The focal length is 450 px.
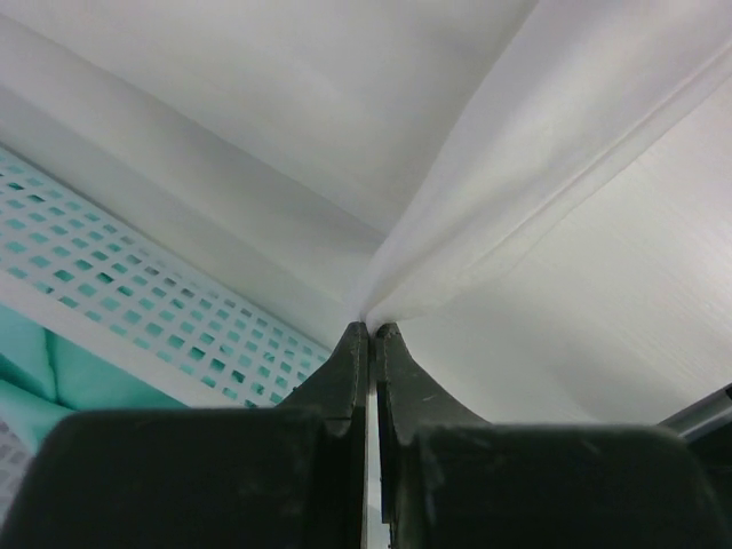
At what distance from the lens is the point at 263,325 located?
10.31 inches

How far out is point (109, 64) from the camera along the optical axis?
0.212 m

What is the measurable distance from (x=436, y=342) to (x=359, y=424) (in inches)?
8.41

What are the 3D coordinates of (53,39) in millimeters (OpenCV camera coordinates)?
(-151, -112, 210)

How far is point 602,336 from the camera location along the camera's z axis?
258 mm

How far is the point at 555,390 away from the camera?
0.284m

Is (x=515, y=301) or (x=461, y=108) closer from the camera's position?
(x=461, y=108)

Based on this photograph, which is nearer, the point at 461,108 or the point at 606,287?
the point at 461,108

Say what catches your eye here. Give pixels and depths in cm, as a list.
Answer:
- cloth (480, 195): 18.5 cm

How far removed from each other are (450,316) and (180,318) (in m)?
0.147

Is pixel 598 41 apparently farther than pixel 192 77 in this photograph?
No

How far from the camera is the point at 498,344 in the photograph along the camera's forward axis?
0.271 m

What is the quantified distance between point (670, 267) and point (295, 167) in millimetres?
200

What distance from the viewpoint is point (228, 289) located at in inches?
10.70

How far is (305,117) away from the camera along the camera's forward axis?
213 mm

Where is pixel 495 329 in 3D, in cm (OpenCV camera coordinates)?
(7.4, 3.2, 26.5)

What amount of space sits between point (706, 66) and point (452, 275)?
0.131 meters

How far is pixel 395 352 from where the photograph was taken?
0.364 feet
